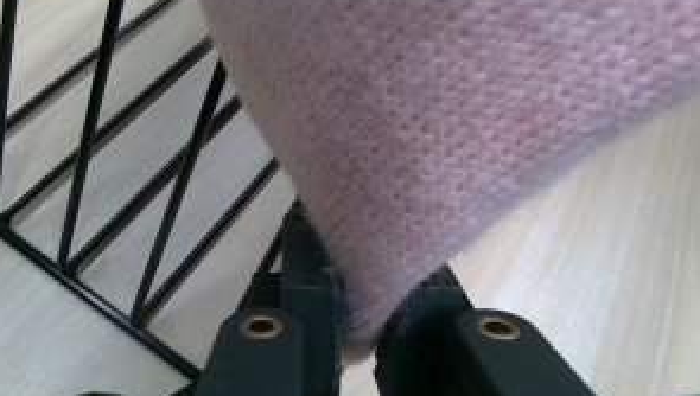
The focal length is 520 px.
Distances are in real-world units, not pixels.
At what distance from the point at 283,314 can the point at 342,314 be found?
0.014m

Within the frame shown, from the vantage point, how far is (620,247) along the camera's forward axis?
0.246m

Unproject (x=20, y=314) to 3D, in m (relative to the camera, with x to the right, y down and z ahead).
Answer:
(-0.114, 0.040, 0.166)

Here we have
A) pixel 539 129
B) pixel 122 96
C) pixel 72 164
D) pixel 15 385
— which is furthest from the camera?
pixel 122 96

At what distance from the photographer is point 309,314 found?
79 mm

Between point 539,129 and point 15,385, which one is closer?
point 539,129

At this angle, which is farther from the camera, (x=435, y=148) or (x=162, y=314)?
(x=162, y=314)

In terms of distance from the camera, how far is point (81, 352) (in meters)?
0.166

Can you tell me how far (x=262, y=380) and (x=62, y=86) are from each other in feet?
0.670

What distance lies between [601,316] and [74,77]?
249mm

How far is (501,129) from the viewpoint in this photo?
0.067 meters

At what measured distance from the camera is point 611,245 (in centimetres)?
24.5

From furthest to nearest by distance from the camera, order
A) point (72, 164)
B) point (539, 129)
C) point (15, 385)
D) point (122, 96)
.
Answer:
point (122, 96)
point (72, 164)
point (15, 385)
point (539, 129)

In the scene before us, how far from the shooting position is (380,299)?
8.3 cm

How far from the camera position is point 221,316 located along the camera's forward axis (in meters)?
0.184

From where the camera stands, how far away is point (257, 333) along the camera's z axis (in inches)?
2.74

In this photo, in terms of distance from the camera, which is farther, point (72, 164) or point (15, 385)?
point (72, 164)

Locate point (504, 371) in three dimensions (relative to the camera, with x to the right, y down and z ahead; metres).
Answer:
(0.019, 0.021, 0.065)

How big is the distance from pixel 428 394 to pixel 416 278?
0.020m

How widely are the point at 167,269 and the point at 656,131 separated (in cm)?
26.0

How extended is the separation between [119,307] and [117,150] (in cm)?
6.8

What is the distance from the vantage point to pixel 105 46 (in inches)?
4.33

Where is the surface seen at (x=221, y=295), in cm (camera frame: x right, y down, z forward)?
(-4.8, 3.6, 18.8)
